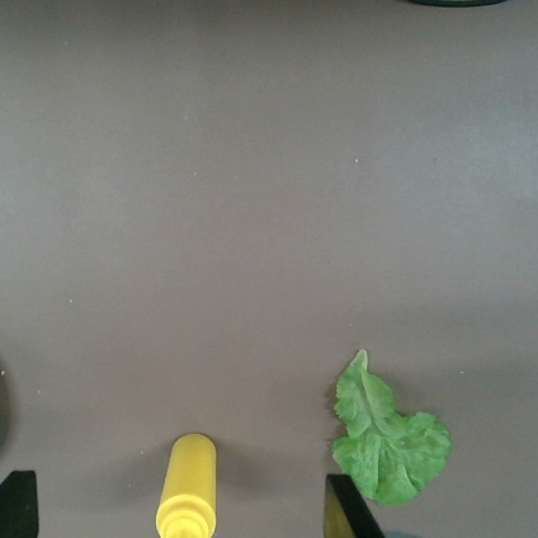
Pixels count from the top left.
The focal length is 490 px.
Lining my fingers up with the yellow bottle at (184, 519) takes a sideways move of 12 mm to the left.
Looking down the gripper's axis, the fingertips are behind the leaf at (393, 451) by 332 mm.
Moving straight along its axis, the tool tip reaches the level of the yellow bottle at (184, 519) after 196 mm.
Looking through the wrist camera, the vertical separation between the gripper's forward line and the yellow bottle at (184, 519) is 126 mm down.
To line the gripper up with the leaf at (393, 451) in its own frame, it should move 198 mm to the right and 131 mm down.
